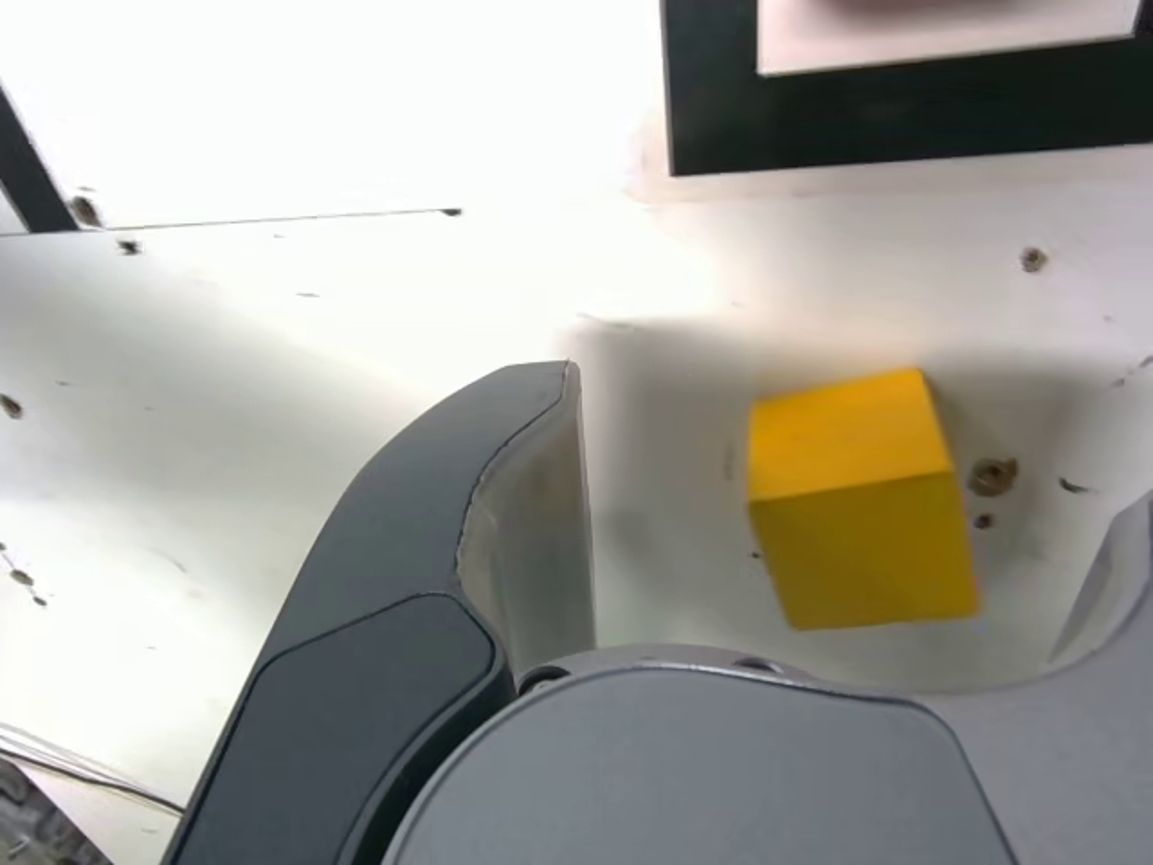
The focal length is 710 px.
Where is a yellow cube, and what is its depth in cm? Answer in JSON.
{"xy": [863, 500], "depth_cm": 13.5}
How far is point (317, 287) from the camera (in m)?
0.190
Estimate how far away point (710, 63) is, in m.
0.136
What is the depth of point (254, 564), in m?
0.271
